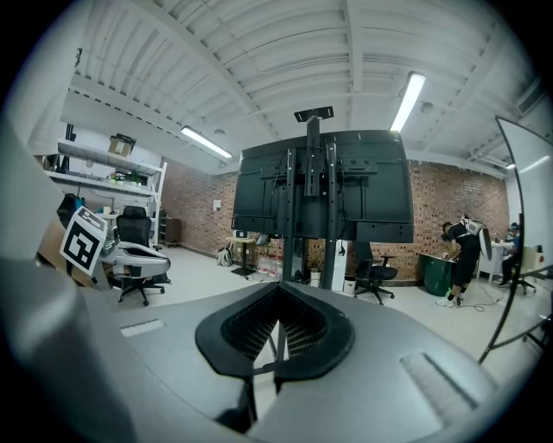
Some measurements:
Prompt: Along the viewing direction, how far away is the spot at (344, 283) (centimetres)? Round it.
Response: About 187 cm

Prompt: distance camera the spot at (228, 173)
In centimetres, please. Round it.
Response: About 341 cm

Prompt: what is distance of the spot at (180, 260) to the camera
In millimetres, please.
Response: About 2847 mm

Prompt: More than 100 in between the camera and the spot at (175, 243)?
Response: Yes

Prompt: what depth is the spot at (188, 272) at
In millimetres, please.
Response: About 2235 mm

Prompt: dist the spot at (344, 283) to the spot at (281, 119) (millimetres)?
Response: About 2998 mm

